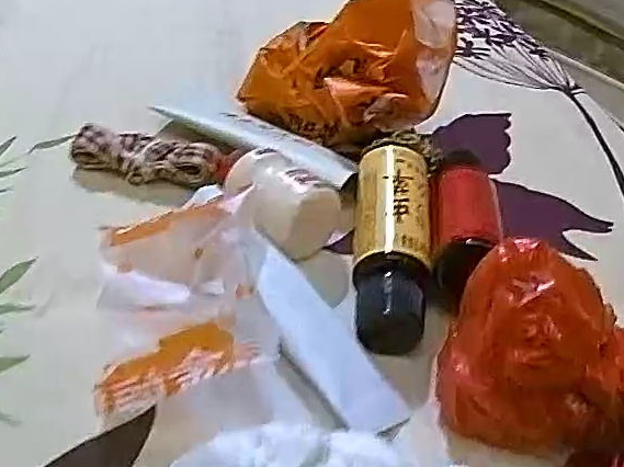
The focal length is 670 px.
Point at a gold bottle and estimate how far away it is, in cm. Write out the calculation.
Position in the image: (390, 230)
Endpoints: (351, 247), (431, 247)
Apparent size = 431 − 351 = 80 px
Real size ≈ 2.3 cm
Distance = focal length × real size / apparent size = 670 × 2.3 / 80 = 19.3 cm
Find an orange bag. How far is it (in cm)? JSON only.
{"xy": [347, 66], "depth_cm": 23.5}
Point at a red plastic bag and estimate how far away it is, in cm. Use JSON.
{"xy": [566, 362], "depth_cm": 13.6}
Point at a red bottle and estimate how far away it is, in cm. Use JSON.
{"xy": [467, 219], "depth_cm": 18.9}
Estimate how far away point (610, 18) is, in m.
1.219
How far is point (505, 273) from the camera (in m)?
0.142
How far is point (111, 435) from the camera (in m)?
0.166
